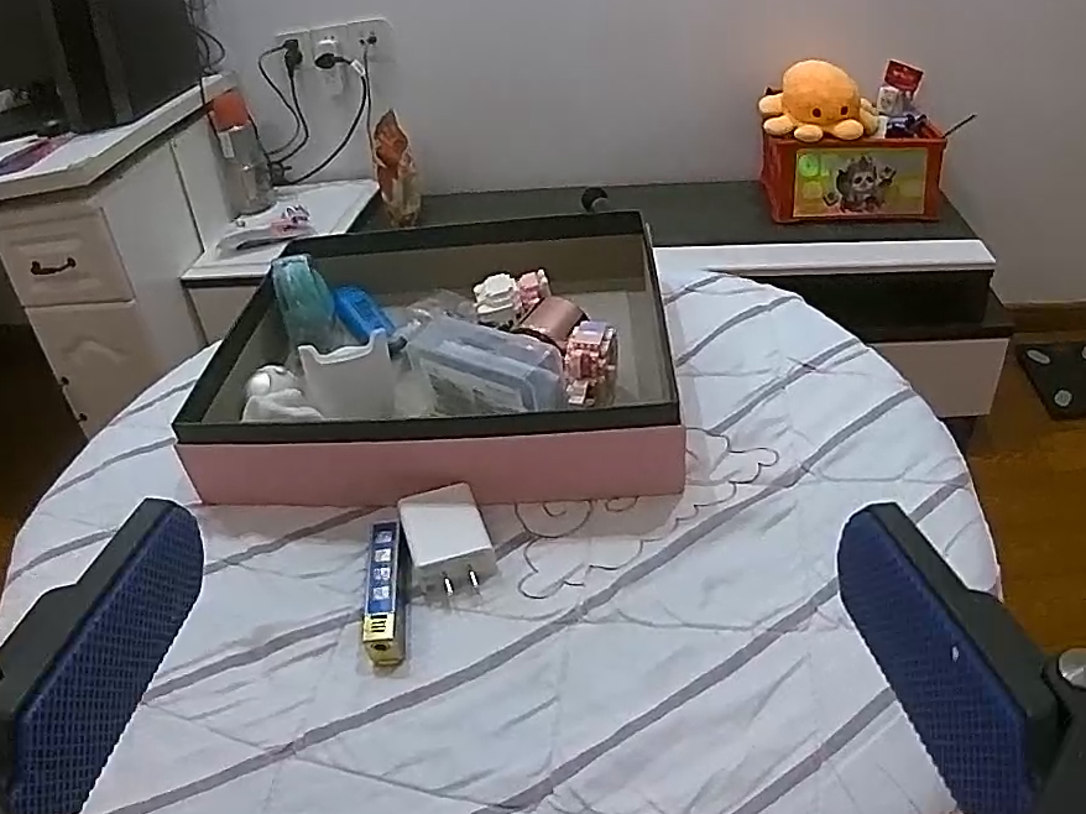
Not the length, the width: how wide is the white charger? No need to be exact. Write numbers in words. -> thirty-nine millimetres
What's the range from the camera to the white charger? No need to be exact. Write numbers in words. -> three hundred sixty-three millimetres
